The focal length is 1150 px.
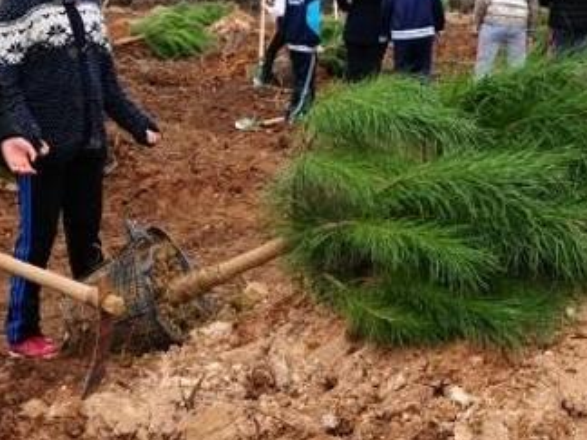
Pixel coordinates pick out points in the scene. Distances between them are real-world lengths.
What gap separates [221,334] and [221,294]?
1.70 feet

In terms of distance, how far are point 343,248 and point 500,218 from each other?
0.58 metres

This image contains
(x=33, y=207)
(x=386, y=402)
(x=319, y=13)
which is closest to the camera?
(x=386, y=402)

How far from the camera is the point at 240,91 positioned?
44.7ft

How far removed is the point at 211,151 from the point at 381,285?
5.94m

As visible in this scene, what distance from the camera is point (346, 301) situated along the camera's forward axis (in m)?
3.90

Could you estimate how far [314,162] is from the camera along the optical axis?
399cm

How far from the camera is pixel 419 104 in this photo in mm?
4020

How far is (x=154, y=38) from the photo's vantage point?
16.5 m

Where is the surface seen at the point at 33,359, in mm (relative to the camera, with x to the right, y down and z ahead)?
(-1059, 569, 4607)

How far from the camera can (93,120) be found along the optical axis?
4.33m

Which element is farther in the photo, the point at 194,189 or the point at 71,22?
the point at 194,189

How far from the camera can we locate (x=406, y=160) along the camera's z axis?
3.93 metres

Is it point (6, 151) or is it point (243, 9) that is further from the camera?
point (243, 9)

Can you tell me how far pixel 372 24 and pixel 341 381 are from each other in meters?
6.85

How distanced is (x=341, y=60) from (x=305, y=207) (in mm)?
10615

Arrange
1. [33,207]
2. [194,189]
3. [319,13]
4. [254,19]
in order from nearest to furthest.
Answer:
[33,207], [194,189], [319,13], [254,19]

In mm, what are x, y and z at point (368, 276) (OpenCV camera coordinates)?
(256, 193, 3966)

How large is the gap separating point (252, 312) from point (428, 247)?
1074 millimetres

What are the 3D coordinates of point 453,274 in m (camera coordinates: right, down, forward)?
(0.50, 0.17, 3.64)

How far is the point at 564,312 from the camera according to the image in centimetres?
376

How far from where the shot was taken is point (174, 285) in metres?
4.38

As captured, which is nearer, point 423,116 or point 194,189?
point 423,116
